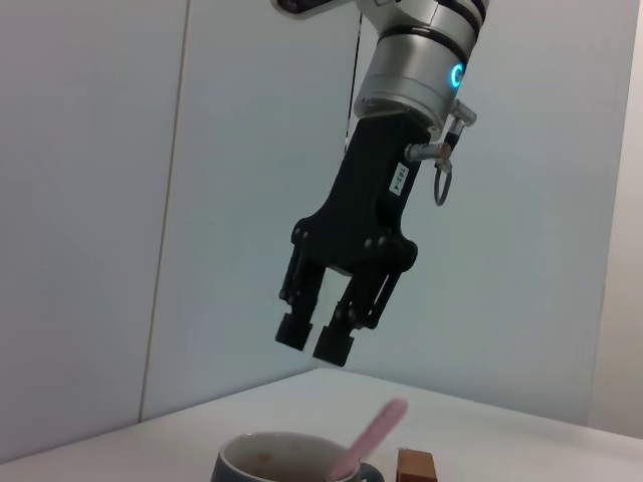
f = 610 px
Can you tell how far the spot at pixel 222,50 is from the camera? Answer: Roughly 68.6 centimetres
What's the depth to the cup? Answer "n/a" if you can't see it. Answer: Roughly 37.4 centimetres
